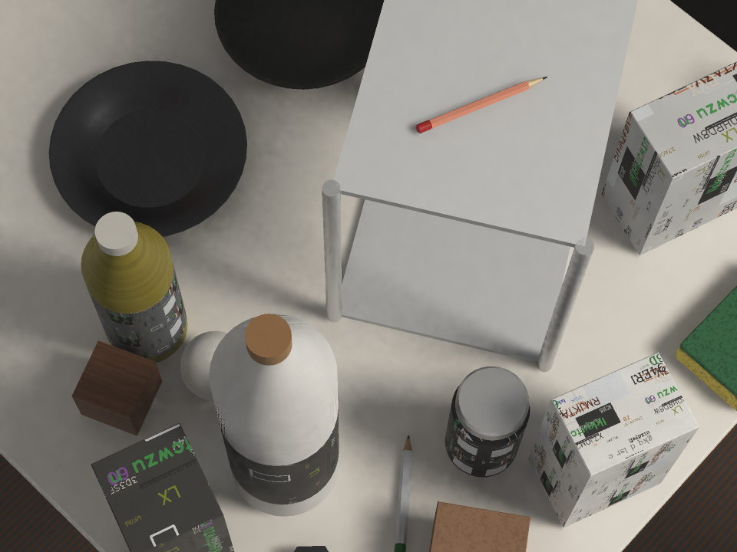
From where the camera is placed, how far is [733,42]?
5.950ft

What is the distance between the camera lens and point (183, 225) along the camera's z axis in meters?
1.407

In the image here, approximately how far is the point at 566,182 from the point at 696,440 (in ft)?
1.020

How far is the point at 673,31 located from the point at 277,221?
40.4 centimetres

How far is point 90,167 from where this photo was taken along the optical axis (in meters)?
1.442

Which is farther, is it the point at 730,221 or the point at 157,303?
the point at 730,221

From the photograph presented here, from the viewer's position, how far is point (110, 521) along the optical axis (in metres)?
1.333

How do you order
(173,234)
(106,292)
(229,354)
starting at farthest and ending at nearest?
(173,234) > (106,292) > (229,354)

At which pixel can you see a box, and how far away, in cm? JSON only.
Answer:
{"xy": [611, 438], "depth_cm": 119.3}

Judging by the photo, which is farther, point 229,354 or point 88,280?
point 88,280

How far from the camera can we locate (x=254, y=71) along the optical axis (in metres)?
1.454

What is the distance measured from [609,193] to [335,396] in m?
0.393

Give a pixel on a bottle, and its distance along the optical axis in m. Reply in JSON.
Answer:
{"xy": [278, 412], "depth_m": 1.106}

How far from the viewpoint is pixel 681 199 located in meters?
1.338

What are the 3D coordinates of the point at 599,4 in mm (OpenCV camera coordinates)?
(170, -200, 1220)

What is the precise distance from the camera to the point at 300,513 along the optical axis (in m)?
1.334

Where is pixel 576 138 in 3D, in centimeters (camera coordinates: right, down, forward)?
(14.8, -9.8, 117.9)

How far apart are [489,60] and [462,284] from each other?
0.859 ft

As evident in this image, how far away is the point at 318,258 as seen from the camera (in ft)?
4.658
